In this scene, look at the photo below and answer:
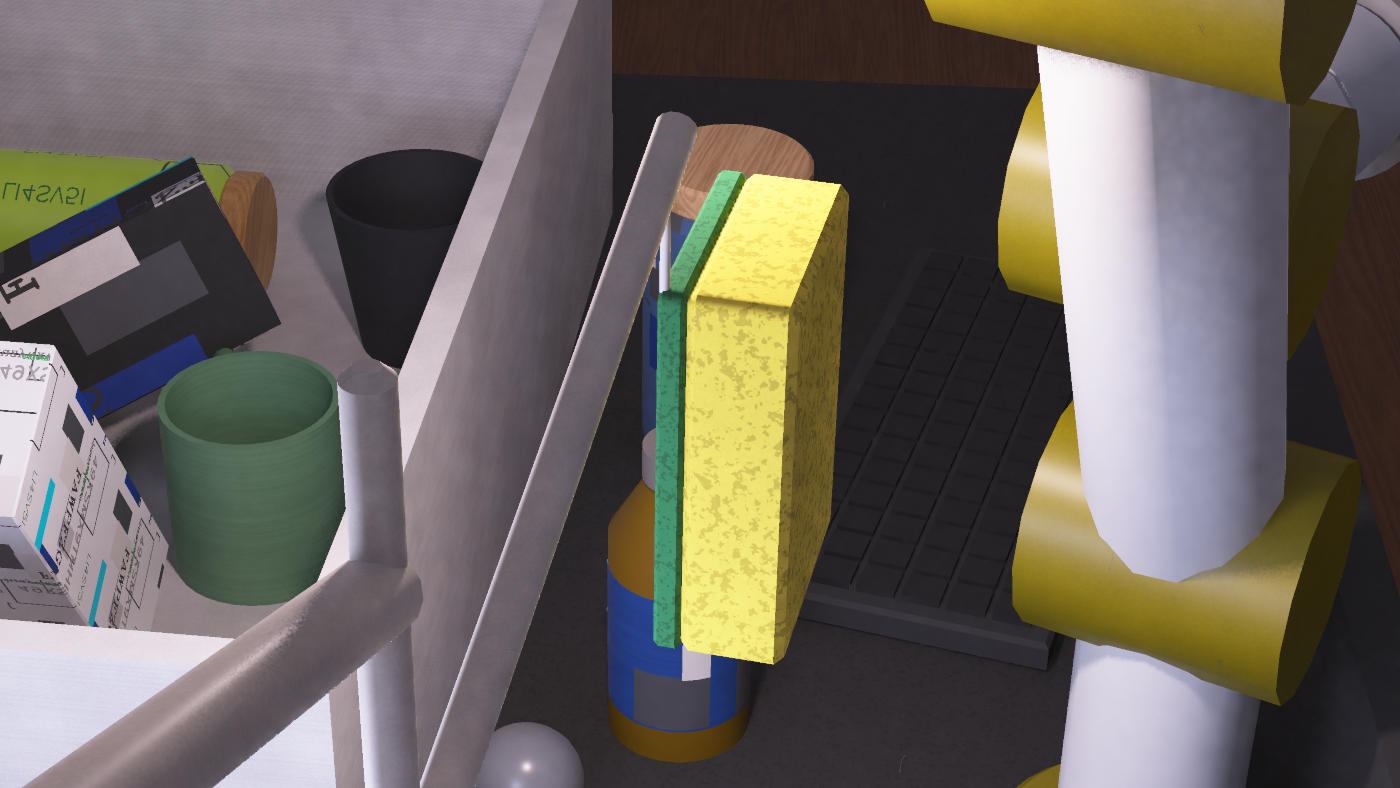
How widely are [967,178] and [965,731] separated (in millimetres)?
463

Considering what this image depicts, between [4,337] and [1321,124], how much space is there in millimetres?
584

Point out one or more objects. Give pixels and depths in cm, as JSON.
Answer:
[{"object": "sponge", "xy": [747, 413], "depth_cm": 52.7}, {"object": "box", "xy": [135, 288], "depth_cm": 109.0}]

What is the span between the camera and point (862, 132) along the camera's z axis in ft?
4.679

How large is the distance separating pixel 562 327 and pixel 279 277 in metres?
0.172

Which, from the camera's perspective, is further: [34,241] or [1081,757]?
[34,241]

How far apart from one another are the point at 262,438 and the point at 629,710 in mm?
222

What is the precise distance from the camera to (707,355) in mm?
522

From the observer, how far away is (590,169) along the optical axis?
1.242 metres

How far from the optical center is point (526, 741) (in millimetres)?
918

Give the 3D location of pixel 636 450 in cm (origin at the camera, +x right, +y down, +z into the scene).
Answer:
(-2.9, 2.6, 115.4)

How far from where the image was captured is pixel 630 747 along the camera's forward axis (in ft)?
3.215

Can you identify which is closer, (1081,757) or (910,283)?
(1081,757)

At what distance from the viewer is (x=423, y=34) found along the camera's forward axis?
1.282 metres

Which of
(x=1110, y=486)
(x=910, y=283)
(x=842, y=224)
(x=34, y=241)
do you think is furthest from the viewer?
(x=910, y=283)

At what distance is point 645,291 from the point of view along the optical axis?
1111mm

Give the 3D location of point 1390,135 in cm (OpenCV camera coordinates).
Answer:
(23.3, -8.7, 86.0)

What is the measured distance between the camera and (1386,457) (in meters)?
2.346
